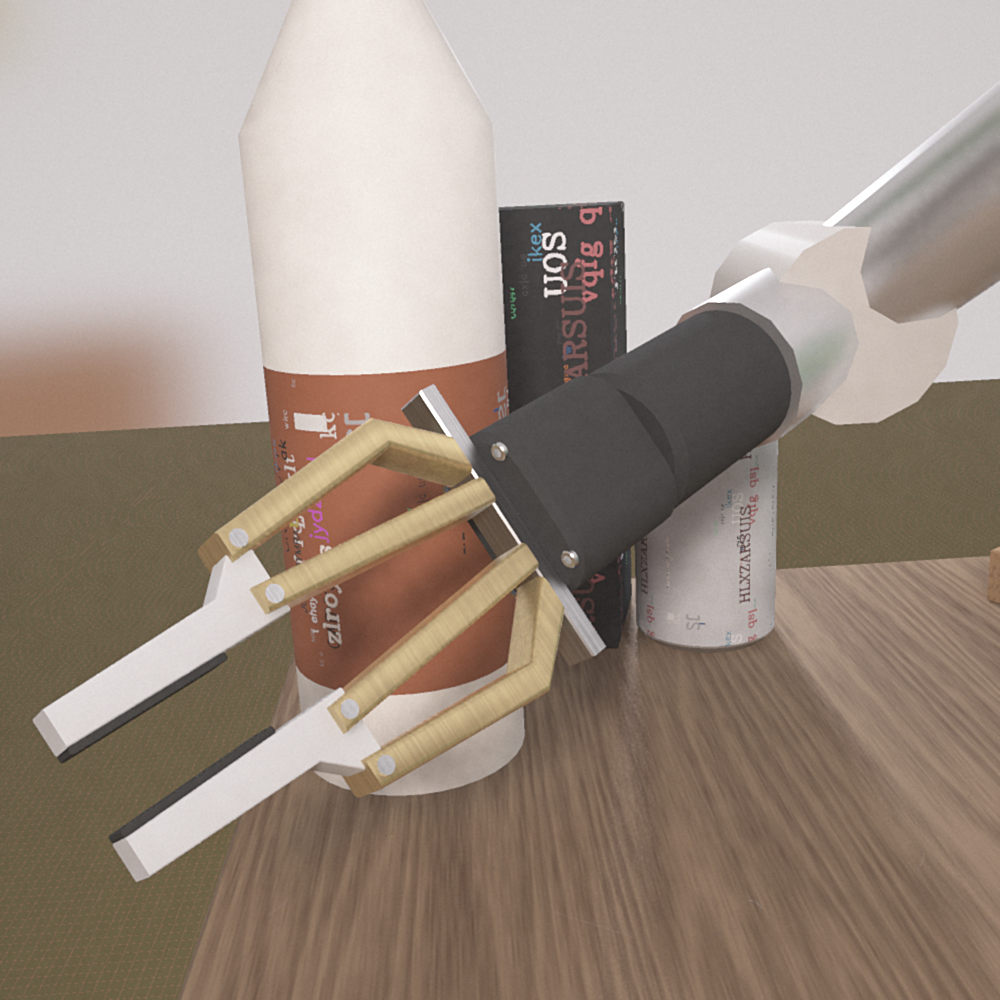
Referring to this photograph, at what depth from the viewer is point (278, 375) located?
0.380 meters

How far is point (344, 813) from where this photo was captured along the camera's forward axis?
1.299ft

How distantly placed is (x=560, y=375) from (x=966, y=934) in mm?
271

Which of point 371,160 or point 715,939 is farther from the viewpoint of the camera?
point 371,160

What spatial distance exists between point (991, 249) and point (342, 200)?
0.212 m

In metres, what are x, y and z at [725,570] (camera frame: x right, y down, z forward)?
(0.101, 0.032, 0.498)

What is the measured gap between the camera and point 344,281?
0.356 m

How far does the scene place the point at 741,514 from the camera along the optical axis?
0.492 metres

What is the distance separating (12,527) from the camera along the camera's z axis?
3.477 m

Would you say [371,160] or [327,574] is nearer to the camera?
[327,574]

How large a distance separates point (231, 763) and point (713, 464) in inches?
6.82

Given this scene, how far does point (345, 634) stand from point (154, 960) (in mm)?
1260

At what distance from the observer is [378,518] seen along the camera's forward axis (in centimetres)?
37.7

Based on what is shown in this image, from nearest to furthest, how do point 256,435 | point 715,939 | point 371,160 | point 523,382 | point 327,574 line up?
point 327,574 < point 715,939 < point 371,160 < point 523,382 < point 256,435

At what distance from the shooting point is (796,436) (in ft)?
13.537

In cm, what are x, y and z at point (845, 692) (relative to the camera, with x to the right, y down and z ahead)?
(14.5, 8.1, 46.7)

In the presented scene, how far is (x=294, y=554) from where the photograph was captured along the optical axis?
399mm

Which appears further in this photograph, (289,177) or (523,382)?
(523,382)

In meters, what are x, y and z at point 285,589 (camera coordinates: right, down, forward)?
(-0.049, 0.020, 0.253)

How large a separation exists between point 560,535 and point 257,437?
174.48 inches

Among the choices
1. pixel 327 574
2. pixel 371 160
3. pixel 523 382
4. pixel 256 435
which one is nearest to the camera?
pixel 327 574

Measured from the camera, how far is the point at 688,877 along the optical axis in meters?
0.350

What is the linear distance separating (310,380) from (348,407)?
16 millimetres
